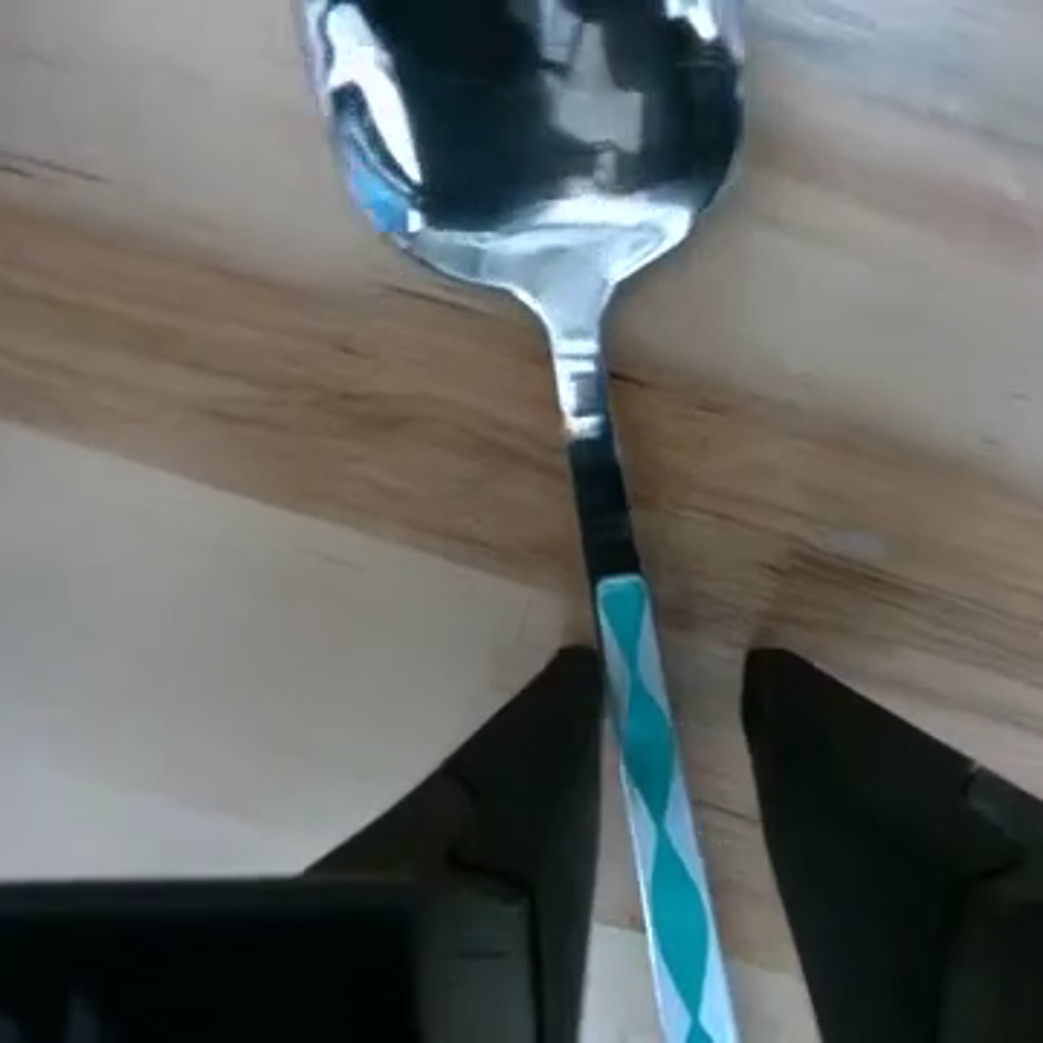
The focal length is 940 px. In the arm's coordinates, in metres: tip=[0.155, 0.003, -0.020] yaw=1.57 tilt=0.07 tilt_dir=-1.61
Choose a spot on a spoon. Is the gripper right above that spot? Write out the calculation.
Spoon: at (534, 117)
Going straight down, the gripper lands at: (678, 696)
Offset right in the image ≈ -0.015 m
Offset up in the image ≈ 0.061 m
Image right, in the arm's axes = (cos(yaw), sin(yaw)) = (cos(1.57), sin(1.57)) = (0.001, 1.000)
Image up, in the arm's axes = (-sin(yaw), cos(yaw)) = (-1.000, 0.001)
Move = offset right * image right + offset up * image up = -0.015 * (0.001, 1.000) + 0.061 * (-1.000, 0.001) = (-0.061, -0.015) m
Goal = tip + move = (0.155, 0.003) + (-0.061, -0.015) = (0.094, -0.012) m
Length of the move = sqrt((-0.061)^2 + (-0.015)^2) = 0.063 m
Lined up (within 0.02 m)? 0.063 >= 0.02, so no
